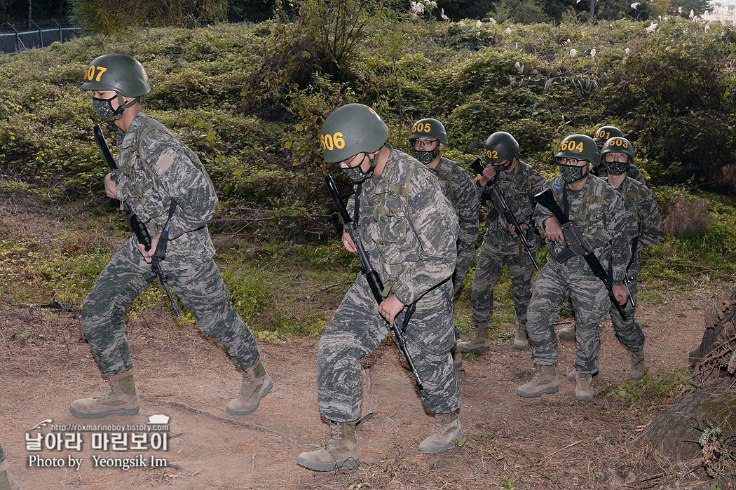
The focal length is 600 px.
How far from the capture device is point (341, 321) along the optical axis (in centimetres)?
369

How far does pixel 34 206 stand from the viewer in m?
9.28

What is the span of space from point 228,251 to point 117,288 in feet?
15.1

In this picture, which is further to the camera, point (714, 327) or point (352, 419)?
point (714, 327)

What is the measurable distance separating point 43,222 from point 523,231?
6874 millimetres

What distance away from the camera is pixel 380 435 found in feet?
14.2

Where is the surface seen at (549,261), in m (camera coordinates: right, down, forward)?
(1.58, 0.15, 5.23)

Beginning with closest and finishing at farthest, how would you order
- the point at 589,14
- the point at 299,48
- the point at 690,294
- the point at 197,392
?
the point at 197,392, the point at 690,294, the point at 299,48, the point at 589,14

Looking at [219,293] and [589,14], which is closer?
[219,293]

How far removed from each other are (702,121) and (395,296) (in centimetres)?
1080

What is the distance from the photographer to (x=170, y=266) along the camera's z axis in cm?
399

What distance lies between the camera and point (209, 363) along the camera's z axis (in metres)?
5.39

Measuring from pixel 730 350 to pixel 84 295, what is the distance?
19.1 feet

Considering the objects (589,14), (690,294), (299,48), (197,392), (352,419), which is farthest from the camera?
(589,14)

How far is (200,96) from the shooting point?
43.4ft

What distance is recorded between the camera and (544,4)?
2386cm

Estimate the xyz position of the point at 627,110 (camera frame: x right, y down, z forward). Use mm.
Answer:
(5538, -2878, 12844)

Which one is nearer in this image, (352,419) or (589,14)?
(352,419)

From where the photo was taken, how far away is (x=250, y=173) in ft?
33.9

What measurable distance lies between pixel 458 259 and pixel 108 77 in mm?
3620

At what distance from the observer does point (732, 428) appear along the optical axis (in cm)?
353

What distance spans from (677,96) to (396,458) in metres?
11.3

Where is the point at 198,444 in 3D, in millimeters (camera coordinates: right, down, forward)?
(-1117, 1308, 3947)
